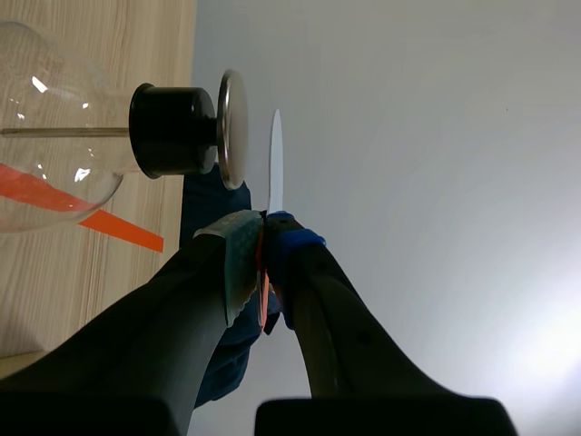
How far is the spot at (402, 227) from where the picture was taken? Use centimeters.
About 101.5 centimeters
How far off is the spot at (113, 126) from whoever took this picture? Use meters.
About 0.132 meters
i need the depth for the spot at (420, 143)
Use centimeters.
About 88.2 centimeters
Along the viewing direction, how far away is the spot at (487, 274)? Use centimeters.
About 110.5 centimeters
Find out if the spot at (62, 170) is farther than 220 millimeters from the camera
No
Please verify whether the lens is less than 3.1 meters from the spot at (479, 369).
Yes
